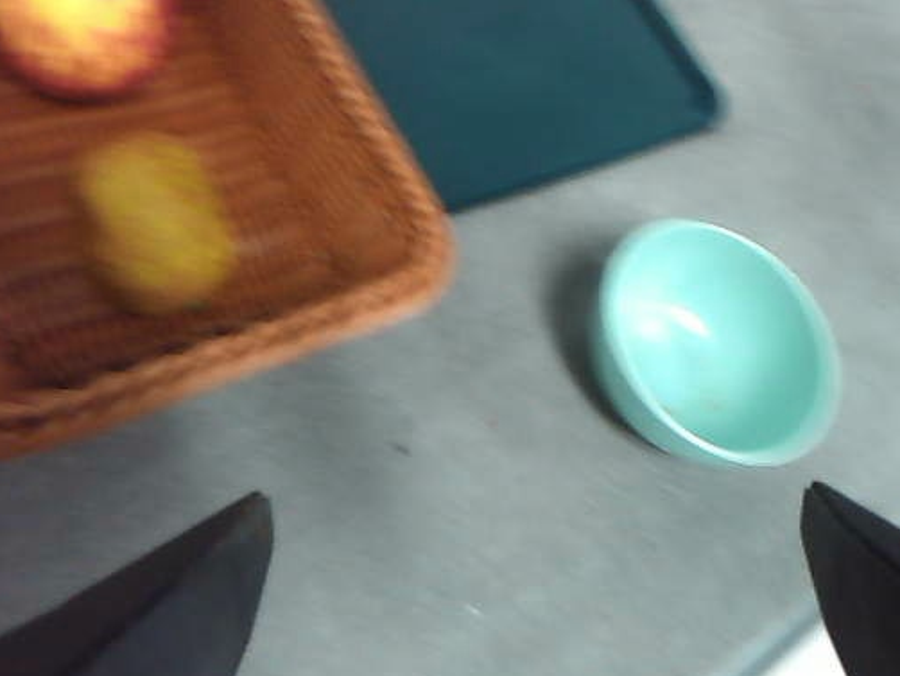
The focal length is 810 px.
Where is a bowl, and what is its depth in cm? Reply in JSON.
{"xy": [712, 341], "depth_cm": 43.5}
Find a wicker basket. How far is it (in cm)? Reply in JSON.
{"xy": [334, 210], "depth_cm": 36.0}
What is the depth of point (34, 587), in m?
0.283
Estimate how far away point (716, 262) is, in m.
0.422
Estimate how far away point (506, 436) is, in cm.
37.6
